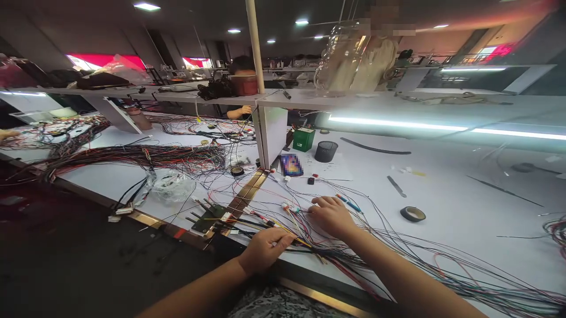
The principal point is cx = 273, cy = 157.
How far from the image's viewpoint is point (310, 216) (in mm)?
402

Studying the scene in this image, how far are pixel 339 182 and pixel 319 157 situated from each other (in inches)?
6.60

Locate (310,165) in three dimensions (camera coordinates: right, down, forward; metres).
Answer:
(0.163, 0.046, 0.620)

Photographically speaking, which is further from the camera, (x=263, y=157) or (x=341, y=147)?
(x=341, y=147)

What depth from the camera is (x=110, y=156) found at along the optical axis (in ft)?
2.312

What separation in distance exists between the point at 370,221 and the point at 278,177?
331 mm

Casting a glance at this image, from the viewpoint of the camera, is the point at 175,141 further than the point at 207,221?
Yes

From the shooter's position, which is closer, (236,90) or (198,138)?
(236,90)

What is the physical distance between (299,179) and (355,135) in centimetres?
58.5

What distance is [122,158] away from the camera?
70.5 cm

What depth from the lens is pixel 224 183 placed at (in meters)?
0.550

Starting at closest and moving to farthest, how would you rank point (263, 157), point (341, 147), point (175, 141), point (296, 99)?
1. point (296, 99)
2. point (263, 157)
3. point (341, 147)
4. point (175, 141)

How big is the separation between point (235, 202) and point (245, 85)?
0.488m

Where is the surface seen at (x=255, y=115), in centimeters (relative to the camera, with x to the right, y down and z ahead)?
(-5.2, -16.3, 40.4)

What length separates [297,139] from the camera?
69.3 centimetres

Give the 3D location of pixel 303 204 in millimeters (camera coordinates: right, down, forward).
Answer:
(97, 202, 452)

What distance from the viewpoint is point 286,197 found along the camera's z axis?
1.573ft

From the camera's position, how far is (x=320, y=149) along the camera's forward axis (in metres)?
0.608

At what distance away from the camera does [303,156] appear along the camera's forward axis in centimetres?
67.9

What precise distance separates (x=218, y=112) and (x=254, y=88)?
272.9 centimetres

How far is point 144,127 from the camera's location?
40.28 inches

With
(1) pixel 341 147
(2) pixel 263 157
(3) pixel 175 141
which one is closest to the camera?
(2) pixel 263 157

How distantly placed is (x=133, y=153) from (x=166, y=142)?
17.6 centimetres
